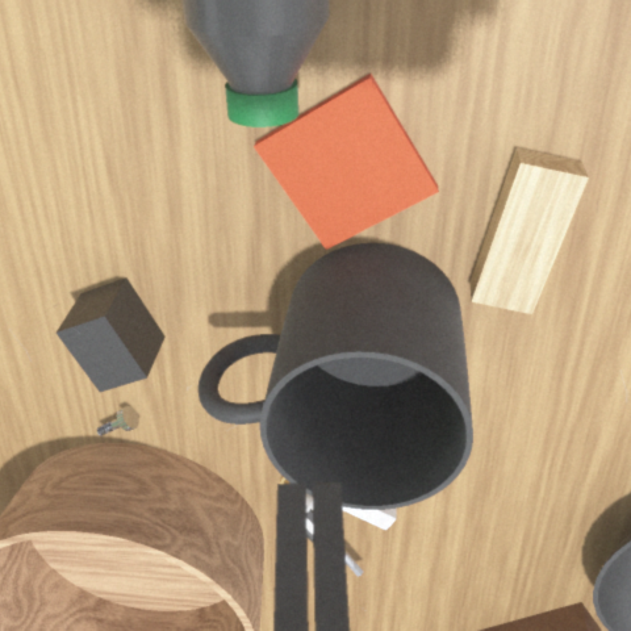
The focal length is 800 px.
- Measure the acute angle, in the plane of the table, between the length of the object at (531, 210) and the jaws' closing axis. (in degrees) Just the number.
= 79
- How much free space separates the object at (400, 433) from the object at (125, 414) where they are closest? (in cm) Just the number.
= 9.2
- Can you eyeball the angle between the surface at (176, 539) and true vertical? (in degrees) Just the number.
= 6
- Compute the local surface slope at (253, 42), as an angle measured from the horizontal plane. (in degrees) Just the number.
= 30
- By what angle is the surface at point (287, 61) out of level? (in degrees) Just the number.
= 50
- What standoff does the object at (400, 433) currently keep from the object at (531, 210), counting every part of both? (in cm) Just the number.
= 0.8
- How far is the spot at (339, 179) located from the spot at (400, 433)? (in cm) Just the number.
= 13.3
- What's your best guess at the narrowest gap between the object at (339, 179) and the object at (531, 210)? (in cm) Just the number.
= 2.9
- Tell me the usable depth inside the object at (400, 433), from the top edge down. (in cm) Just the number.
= 8.7
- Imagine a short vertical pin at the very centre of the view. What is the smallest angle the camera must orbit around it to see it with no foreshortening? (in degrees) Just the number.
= 55
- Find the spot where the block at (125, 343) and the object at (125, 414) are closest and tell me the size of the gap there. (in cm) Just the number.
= 3.8
